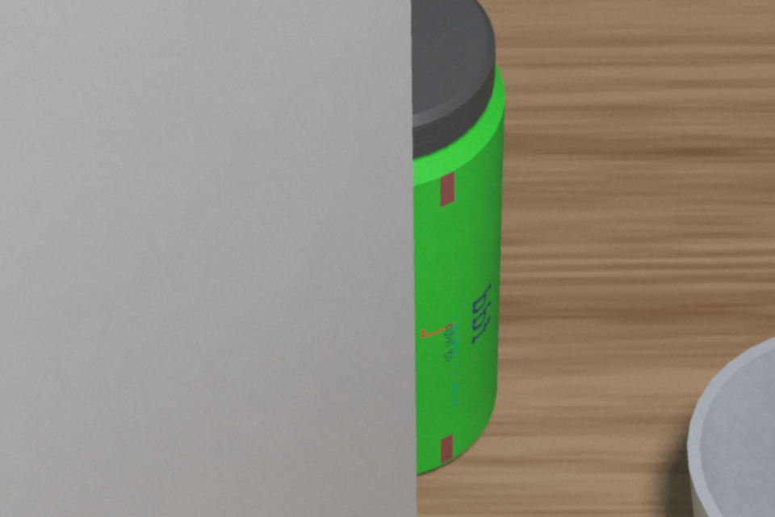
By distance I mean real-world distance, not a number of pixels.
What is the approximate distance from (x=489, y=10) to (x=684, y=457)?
0.619 ft

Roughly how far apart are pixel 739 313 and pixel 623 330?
0.115 feet

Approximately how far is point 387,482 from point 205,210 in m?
0.163

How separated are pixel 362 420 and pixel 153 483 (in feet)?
0.279

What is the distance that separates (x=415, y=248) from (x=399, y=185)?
0.220 ft

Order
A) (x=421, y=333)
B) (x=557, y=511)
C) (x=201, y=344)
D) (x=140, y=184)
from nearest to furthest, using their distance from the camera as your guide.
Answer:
(x=140, y=184)
(x=201, y=344)
(x=421, y=333)
(x=557, y=511)

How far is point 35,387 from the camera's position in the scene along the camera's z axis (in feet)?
1.676

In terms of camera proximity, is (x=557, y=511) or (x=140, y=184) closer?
(x=140, y=184)

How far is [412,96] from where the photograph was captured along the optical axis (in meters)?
0.634

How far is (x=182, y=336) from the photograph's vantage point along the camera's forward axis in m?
0.548

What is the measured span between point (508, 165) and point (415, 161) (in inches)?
7.01

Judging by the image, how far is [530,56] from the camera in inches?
33.40

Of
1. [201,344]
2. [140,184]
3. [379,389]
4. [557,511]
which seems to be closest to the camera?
[140,184]

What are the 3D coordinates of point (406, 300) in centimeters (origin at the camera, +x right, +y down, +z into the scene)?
(0.5, 1.0, 62.9)

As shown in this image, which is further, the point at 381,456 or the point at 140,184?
the point at 381,456

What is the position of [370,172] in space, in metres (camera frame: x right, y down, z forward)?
(-0.004, -0.019, 0.581)

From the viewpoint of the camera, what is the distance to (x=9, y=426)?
0.510 m

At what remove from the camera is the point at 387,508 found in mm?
682

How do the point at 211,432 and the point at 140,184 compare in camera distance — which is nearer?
the point at 140,184

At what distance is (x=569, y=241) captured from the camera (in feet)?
2.614

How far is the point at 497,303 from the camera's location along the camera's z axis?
715 millimetres

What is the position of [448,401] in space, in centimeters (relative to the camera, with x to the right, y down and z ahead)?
(1.7, 3.9, 71.6)

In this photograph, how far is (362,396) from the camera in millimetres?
635
